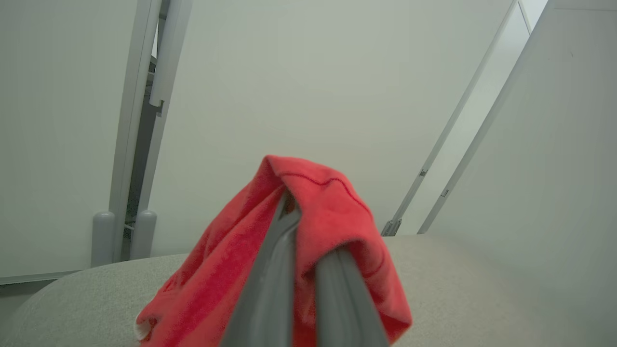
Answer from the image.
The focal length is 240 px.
Query: What's the depth to the grey seat at [458, 280]? Round it.
Result: 50 cm
Query: Tell me whether the point at [129, 302] is closer to the camera than the point at [232, 139].
Result: Yep
Query: I need to know which is nearer the camera, the point at [109, 308] or the point at [245, 118].
Result: The point at [109, 308]
Query: Determine whether the point at [140, 265] is positioned at a distance of less than 20 cm from the camera.
Result: Nope
Query: What's the distance to the point at [566, 131] from the camera position? Round it.
Result: 66 cm
Query: Kindly provide the distance between the point at [504, 48] and the grey seat at [458, 280]. Round it.
Result: 88 cm
Query: distance from camera to the point at [504, 48]? Round it.
Result: 84 cm
